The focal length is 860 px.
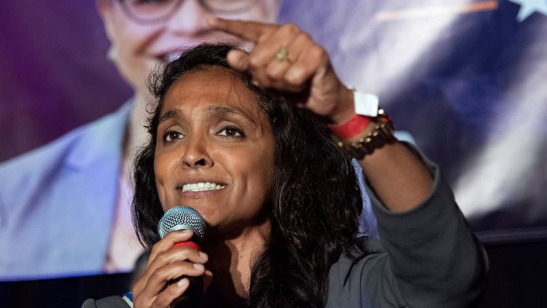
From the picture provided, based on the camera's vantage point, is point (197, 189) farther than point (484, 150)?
No

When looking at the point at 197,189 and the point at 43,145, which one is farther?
the point at 43,145

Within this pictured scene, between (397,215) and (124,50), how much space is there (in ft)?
8.68

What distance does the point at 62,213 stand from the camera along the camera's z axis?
3763 millimetres

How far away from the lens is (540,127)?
10.4 feet

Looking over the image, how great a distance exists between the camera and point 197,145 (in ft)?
6.58

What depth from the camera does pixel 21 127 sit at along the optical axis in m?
3.93

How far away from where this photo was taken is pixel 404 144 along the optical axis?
148cm

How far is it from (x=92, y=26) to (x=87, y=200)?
80 cm

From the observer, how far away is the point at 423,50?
338cm

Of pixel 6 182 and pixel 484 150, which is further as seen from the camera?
pixel 6 182

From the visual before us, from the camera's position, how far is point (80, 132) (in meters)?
3.84

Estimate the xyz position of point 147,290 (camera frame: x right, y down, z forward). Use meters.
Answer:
(-0.24, 0.26, 1.61)

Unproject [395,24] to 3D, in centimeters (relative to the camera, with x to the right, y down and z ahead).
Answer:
(48, -51, 345)

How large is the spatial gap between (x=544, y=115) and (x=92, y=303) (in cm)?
189

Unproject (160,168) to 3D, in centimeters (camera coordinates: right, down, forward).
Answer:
(-27, 3, 204)

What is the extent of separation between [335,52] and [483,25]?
58 centimetres

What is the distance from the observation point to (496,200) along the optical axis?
3207 millimetres

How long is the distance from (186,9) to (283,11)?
17.7 inches

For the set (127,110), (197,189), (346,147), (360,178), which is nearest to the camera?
(346,147)

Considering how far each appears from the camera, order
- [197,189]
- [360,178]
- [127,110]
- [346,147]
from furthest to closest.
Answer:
[127,110], [360,178], [197,189], [346,147]

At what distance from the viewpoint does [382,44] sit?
11.3ft

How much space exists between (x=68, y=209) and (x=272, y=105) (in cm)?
183
